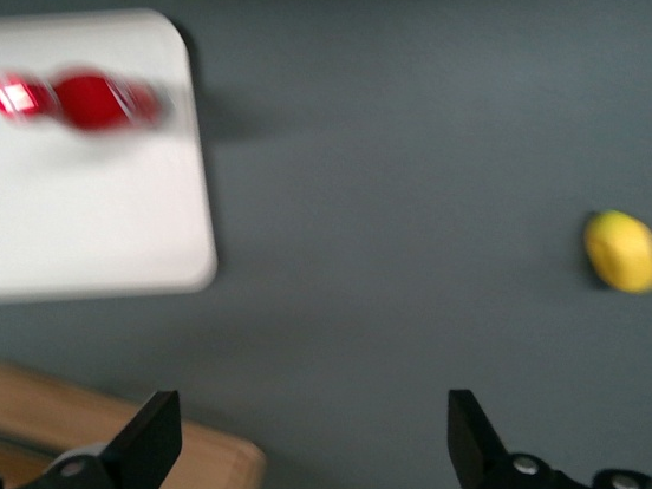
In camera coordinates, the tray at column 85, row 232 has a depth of 0.482 m.
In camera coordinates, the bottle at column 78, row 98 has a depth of 0.322 m.
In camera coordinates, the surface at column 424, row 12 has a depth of 0.416 m.
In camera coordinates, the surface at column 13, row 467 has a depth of 0.414 m.
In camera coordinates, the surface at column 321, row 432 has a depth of 0.536 m.
